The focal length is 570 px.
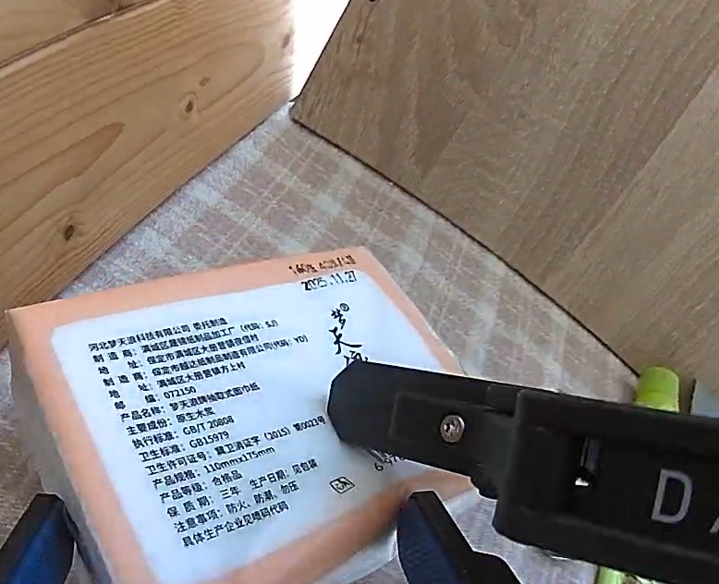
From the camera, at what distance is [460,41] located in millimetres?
268

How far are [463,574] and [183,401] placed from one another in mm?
67

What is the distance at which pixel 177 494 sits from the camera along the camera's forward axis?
0.100 m

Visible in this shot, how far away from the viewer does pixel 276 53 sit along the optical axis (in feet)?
0.893

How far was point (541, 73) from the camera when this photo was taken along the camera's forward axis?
265 mm

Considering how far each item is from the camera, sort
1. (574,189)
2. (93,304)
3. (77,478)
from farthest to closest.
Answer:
(574,189)
(93,304)
(77,478)

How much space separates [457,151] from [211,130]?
129 mm

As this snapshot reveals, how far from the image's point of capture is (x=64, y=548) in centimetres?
9.0

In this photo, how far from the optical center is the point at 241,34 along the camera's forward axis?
230 millimetres

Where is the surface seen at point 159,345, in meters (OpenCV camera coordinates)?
(-0.044, 0.012, 0.120)

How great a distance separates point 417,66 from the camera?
0.917 ft

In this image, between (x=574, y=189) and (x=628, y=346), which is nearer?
(x=574, y=189)

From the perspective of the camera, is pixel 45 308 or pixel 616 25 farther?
pixel 616 25

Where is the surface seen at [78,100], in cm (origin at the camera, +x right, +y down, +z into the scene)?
(-8.2, -6.0, 15.0)

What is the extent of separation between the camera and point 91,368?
0.109m

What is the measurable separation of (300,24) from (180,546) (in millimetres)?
272

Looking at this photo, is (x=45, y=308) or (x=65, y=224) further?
(x=65, y=224)

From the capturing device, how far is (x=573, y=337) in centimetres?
31.0

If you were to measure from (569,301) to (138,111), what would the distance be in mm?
249

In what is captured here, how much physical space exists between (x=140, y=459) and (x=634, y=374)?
309 millimetres

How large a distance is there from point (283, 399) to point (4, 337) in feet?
0.336

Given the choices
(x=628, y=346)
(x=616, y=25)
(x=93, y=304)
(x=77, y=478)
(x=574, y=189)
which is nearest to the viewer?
(x=77, y=478)

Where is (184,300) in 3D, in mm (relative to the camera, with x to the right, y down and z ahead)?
(-41, 2, 131)
